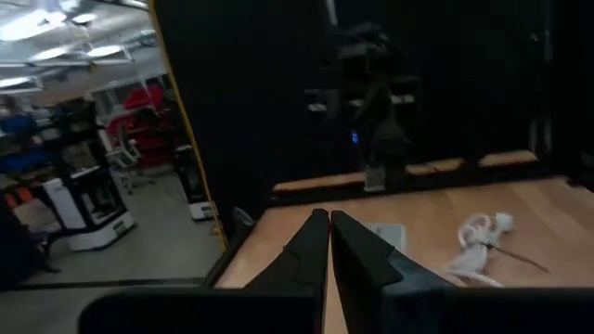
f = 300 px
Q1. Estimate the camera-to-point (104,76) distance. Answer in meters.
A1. Roughly 4.10 meters.

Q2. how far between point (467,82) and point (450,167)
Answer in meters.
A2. Roughly 0.54 meters.

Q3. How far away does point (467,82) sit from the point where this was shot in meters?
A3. Roughly 1.14 meters.

